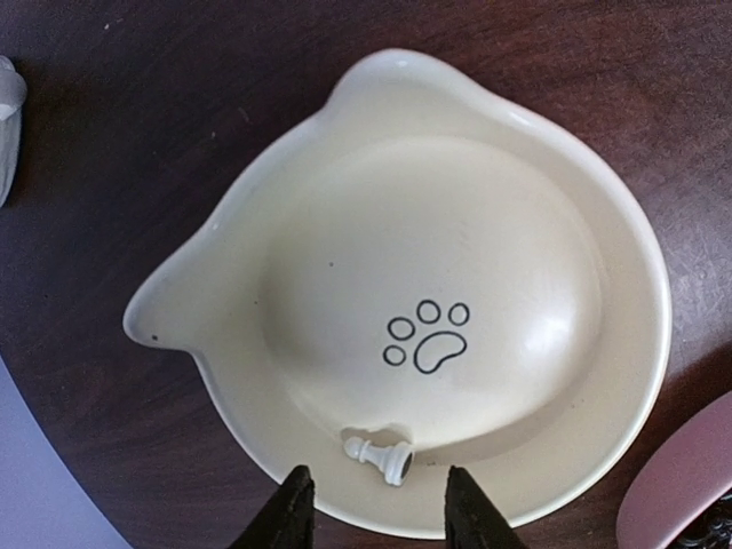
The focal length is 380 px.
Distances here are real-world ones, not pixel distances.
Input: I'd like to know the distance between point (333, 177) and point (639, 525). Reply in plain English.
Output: Measured in 3D, the distance from point (333, 177) to point (639, 525) is 168 mm.
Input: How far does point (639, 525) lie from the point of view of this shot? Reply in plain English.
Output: The camera sees point (639, 525) at a depth of 104 mm.
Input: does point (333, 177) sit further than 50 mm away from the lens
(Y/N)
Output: Y
